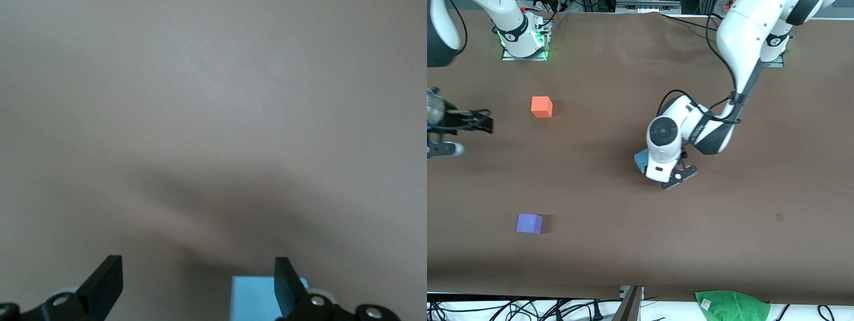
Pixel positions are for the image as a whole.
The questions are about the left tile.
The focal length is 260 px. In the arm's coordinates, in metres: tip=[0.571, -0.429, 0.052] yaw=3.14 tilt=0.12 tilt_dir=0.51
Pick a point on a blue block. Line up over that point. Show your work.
Blue block: pixel (257, 301)
Going straight down, the gripper lands at: (211, 224)
Offset right in the image: about 0.039 m
Offset up in the image: about -0.059 m
Image right, in the arm's axes = (cos(yaw), sin(yaw)) = (cos(3.14), sin(3.14)) = (-1.000, 0.002)
Image up, in the arm's axes = (-sin(yaw), cos(yaw)) = (-0.002, -1.000)
Move = offset right * image right + offset up * image up = 0.039 * (-1.000, 0.002) + (-0.059) * (-0.002, -1.000) = (-0.039, 0.059) m
Goal = tip + move = (0.571, -0.429) + (-0.039, 0.059) = (0.532, -0.370) m
Distance to move = sqrt((-0.039)^2 + 0.059^2) = 0.071 m
Already lined up (within 0.02 m)? 0.071 >= 0.02, so no
